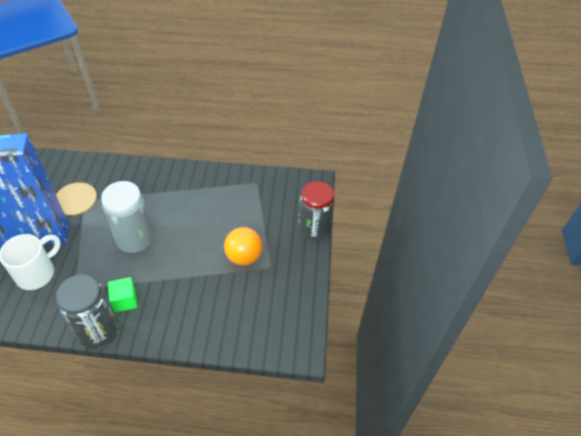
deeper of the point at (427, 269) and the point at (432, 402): The point at (432, 402)
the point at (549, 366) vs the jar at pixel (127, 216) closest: The jar at pixel (127, 216)
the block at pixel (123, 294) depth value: 1043 mm
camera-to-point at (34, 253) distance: 1125 mm
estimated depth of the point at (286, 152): 2575 mm
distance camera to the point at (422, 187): 1063 mm
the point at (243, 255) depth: 1097 mm
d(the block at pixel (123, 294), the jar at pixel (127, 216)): 153 mm
